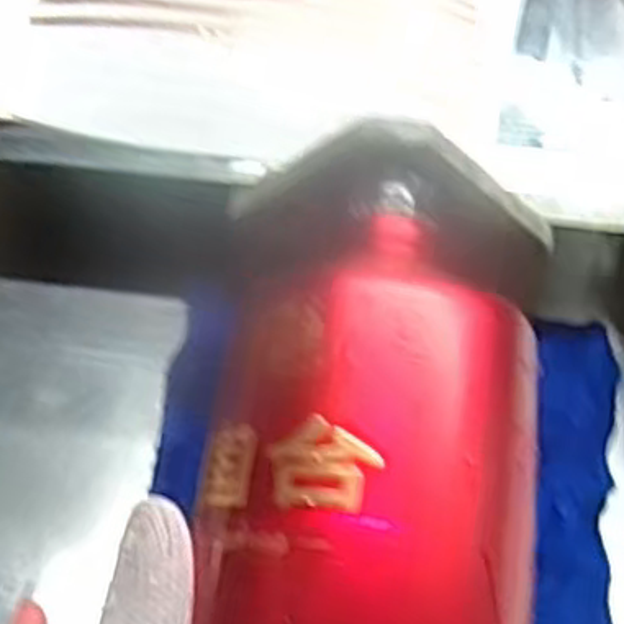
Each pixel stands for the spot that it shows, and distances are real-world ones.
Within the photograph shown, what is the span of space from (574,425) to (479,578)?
0.15m

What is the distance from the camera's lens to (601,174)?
39.9 centimetres

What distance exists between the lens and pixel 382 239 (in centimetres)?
29.7

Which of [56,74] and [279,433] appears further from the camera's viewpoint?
[56,74]

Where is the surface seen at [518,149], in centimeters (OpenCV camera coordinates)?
(7.6, -6.0, 40.1)

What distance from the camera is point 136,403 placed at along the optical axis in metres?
0.39

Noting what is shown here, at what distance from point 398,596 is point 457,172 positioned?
125 mm

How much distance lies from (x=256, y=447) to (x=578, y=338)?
0.20m

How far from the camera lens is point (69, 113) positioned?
409 millimetres

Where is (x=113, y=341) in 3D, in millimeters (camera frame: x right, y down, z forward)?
(-76, 11, 410)

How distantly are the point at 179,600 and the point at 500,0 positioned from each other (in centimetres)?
31.3

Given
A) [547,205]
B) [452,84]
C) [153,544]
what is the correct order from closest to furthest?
[153,544] < [547,205] < [452,84]

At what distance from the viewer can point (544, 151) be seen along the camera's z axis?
40.2 cm

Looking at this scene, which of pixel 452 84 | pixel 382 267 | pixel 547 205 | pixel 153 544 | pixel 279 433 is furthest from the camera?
pixel 452 84

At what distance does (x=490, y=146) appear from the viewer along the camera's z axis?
40.0cm

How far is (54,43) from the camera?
41.9cm

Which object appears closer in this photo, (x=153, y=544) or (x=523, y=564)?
(x=153, y=544)

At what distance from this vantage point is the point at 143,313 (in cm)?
41.6

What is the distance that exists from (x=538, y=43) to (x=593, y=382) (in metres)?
0.14

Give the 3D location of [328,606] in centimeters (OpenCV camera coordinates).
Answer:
(0.3, 6.3, 23.2)

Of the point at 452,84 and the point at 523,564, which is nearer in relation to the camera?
the point at 523,564

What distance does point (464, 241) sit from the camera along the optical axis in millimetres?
314
